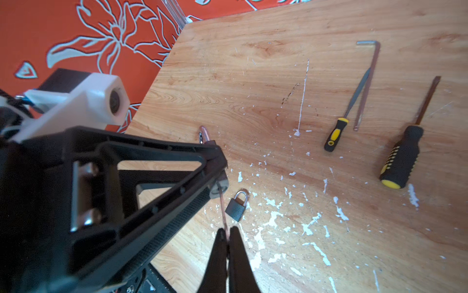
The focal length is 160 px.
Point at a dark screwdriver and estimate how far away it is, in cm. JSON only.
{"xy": [334, 137], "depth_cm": 27.8}
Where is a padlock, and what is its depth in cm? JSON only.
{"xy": [236, 206], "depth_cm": 30.9}
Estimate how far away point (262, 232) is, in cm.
28.4
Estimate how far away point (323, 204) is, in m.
0.26
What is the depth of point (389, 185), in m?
0.23
